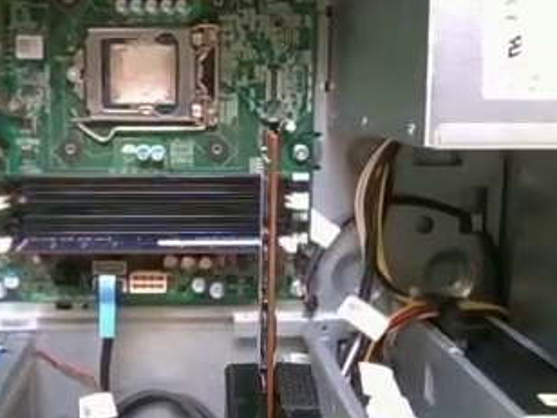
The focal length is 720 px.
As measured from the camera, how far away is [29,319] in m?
0.381

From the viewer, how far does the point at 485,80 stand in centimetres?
23.5

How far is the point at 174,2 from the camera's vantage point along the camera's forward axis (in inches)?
13.85

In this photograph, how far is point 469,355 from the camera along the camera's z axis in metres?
0.314

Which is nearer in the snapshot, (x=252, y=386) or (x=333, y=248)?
(x=252, y=386)

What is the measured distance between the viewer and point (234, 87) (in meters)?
0.364

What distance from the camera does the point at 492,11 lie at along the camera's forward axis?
232mm

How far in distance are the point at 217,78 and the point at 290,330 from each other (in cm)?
14.1

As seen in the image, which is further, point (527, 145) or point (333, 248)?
point (333, 248)

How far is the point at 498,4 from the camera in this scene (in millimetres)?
231

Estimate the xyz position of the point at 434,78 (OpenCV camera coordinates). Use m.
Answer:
(0.049, -0.042, 0.233)

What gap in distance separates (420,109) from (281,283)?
0.557 ft

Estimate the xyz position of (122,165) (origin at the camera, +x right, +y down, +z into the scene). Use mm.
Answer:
(-81, -22, 362)

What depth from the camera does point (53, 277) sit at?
36.5 cm

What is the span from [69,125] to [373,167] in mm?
156

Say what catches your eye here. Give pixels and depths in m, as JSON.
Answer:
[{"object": "square silver processor socket", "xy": [143, 75], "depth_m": 0.352}]

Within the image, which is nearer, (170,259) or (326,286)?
(170,259)

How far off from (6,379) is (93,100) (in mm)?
141
